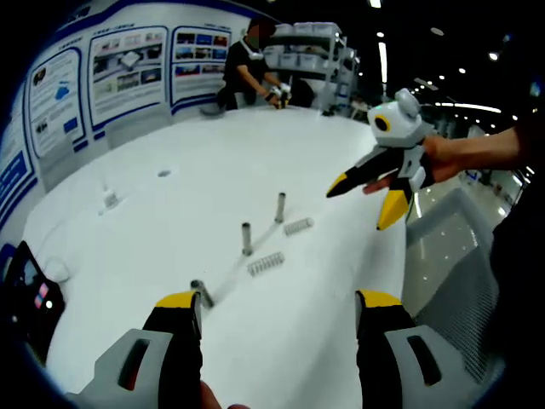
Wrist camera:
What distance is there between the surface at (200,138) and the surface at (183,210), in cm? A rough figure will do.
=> About 45 cm.
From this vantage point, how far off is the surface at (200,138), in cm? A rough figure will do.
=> Depth: 65 cm.
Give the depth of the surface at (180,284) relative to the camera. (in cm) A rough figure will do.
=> The camera is 21 cm from the surface at (180,284).
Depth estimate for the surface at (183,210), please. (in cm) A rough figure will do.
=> It's 32 cm away.
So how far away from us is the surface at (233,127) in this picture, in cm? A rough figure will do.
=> 79 cm from the camera.
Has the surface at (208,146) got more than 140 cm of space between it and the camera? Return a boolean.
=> False
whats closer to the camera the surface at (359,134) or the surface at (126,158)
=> The nearer one is the surface at (126,158).
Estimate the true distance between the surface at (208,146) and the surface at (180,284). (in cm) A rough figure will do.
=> It comes to 51 cm.
